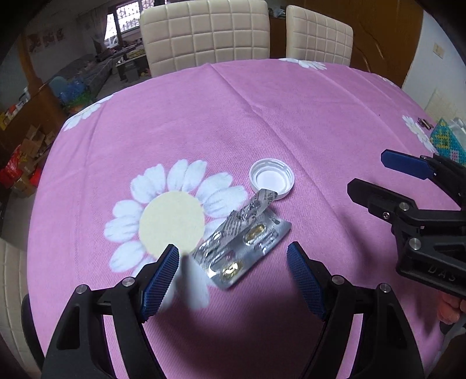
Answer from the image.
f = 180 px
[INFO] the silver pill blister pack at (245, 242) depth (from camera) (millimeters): 130
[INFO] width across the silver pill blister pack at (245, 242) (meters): 0.038
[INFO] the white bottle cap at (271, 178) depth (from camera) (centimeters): 15.7
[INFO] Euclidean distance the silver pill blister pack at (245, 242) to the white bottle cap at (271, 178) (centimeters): 6.3
